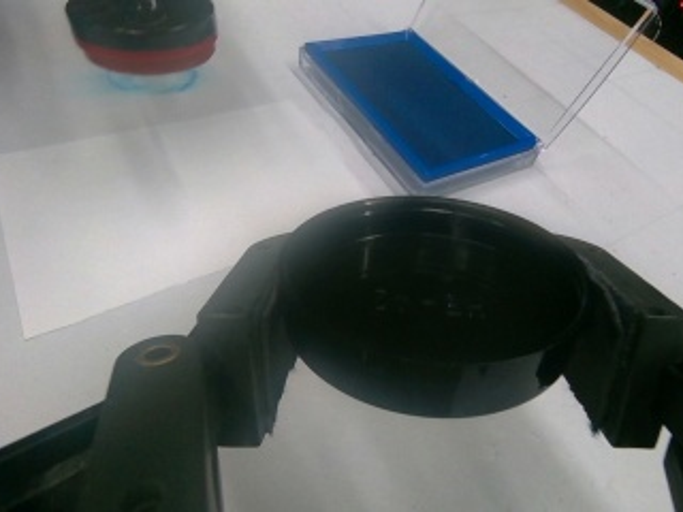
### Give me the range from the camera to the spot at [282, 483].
14.8 cm.

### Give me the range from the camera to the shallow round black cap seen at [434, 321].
10.1 cm.

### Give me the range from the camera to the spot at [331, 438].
15.8 cm.

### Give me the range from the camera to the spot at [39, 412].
15.6 cm.

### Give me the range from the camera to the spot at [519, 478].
15.5 cm.

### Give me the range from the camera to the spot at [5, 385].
16.1 cm.

